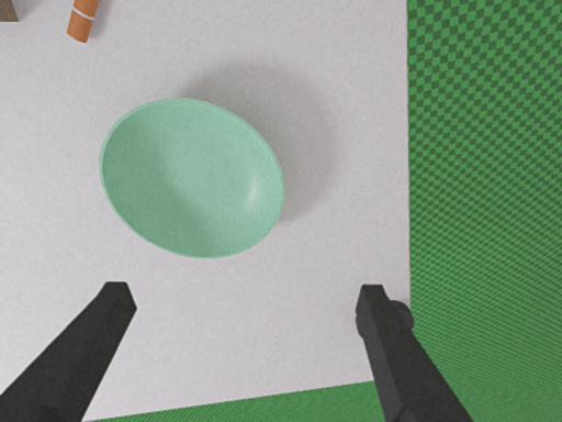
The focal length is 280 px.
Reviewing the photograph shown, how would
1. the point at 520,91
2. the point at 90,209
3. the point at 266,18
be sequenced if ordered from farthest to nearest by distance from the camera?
the point at 520,91, the point at 90,209, the point at 266,18

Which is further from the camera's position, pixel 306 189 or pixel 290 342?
pixel 290 342

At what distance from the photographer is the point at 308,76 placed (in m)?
0.258

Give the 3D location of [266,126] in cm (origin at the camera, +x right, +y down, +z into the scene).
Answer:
(-1.5, -8.5, 28.3)

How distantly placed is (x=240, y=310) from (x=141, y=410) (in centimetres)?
43.6

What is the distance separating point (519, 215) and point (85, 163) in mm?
1632

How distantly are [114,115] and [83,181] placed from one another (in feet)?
0.304

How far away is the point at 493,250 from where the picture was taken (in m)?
1.395

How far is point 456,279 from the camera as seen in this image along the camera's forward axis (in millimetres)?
1511

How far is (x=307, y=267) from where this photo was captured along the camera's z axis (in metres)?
0.394

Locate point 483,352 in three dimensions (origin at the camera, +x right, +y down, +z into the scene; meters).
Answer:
(1.386, 0.965, 1.917)

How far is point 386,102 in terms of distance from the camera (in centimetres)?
27.2

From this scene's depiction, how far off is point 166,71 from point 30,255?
12.55 inches

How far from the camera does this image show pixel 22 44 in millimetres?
240

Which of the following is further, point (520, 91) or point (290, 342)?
point (520, 91)

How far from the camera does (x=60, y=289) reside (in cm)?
41.1

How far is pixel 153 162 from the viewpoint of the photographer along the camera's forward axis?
0.969ft
